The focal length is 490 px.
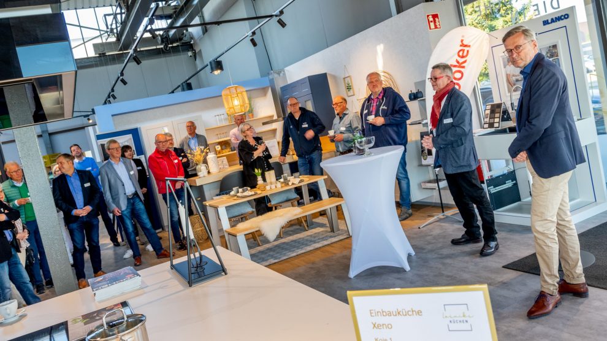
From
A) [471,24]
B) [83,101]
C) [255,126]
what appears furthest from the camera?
[83,101]

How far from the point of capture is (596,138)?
4730 mm

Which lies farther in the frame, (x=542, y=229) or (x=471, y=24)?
(x=471, y=24)

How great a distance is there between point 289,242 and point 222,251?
3414mm

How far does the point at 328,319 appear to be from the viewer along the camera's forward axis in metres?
1.56

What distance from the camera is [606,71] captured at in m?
5.34

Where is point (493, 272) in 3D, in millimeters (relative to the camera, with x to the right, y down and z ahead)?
(1517, 813, 3885)

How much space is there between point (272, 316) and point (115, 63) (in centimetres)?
1720

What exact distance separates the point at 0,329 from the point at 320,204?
4.04 m

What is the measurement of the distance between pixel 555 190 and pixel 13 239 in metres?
4.97

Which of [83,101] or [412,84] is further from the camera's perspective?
[83,101]

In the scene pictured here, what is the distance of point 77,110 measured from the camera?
17844 mm

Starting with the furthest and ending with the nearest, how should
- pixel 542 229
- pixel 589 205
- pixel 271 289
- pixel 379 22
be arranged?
pixel 379 22 → pixel 589 205 → pixel 542 229 → pixel 271 289

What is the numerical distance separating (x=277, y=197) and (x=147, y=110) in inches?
206

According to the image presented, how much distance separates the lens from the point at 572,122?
2.98 metres

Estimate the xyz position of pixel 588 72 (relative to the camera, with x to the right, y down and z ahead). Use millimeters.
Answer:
(3160, -1092, 5410)

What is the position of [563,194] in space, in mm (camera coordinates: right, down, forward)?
(1564, 142, 2938)

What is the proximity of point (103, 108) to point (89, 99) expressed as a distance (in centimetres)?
817

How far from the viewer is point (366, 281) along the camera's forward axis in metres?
4.24

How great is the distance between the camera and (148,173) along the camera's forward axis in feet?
31.4

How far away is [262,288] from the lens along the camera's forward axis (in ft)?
6.68

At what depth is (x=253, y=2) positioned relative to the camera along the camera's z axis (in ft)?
38.7

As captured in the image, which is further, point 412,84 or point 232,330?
point 412,84
